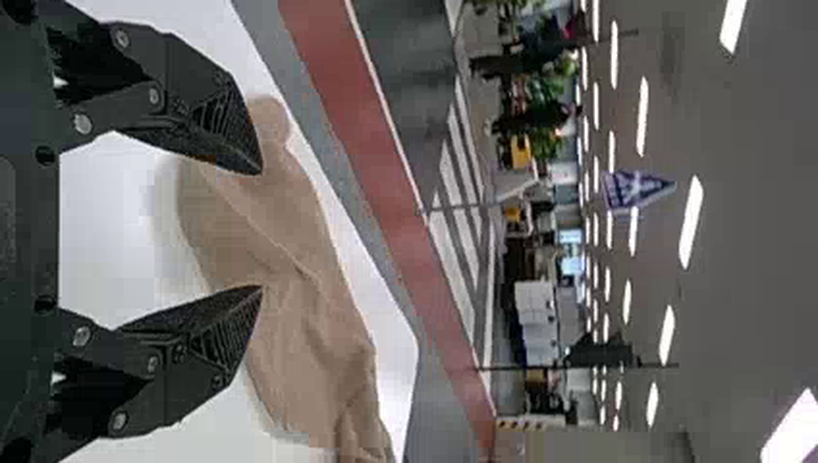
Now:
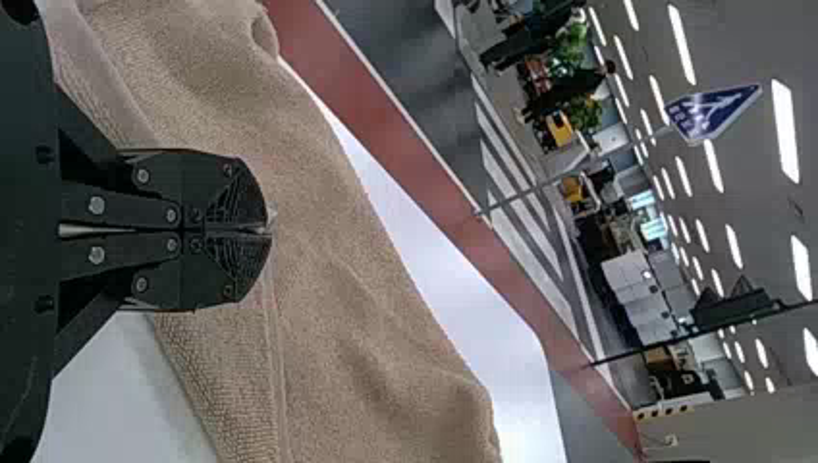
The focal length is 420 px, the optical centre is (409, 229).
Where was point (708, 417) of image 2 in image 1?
[557, 438]
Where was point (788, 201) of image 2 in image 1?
[676, 280]
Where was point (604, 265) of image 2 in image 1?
[517, 286]
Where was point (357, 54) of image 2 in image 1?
[355, 31]
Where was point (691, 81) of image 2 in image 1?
[639, 151]
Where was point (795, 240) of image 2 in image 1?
[670, 309]
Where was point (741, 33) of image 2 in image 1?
[687, 128]
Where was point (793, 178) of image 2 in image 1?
[684, 264]
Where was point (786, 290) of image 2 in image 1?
[650, 347]
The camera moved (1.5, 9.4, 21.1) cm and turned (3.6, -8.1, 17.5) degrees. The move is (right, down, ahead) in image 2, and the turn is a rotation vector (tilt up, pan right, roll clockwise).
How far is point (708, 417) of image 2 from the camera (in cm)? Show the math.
Same point in image 1: (557, 438)
Lens distortion: small
Without the rotation = (557, 438) rotated by (-3.6, 8.1, -17.5) degrees = (701, 419)
Disparity in x = 701 - 708 = -7 px, too small to triangulate
Estimated depth ≈ 525.8 cm
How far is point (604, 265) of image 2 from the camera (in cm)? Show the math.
Same point in image 1: (517, 286)
Lens distortion: small
Without the rotation = (517, 286) rotated by (-3.6, 8.1, -17.5) degrees = (601, 270)
Disparity in y = 270 - 265 = 5 px, too small to triangulate
Estimated depth ≈ 762.1 cm
